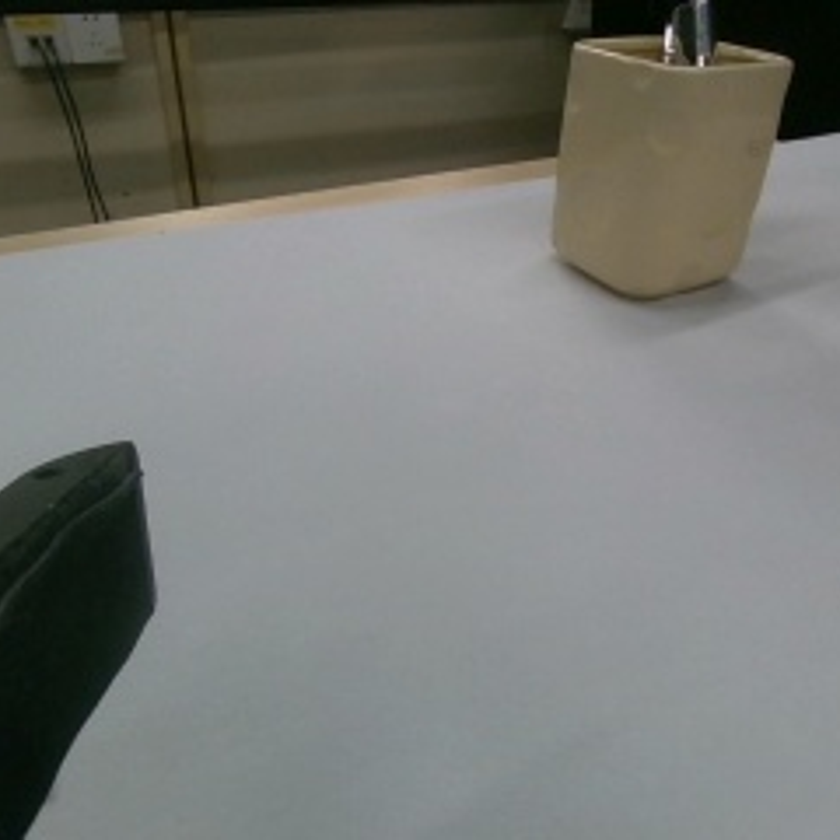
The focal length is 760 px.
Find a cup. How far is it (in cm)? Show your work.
Pixel: (670, 124)
Edge pixels: (650, 295), (680, 69)
Size in pixels = √((680 − 650)² + (295 − 69)²) = 228 px
True size ≈ 10.0 cm
Distance = focal length × true size ÷ size in pixels = 760 × 10.0 ÷ 228 = 33.3 cm
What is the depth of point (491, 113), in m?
1.789
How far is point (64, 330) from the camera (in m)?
0.336
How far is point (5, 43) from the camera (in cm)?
120.8
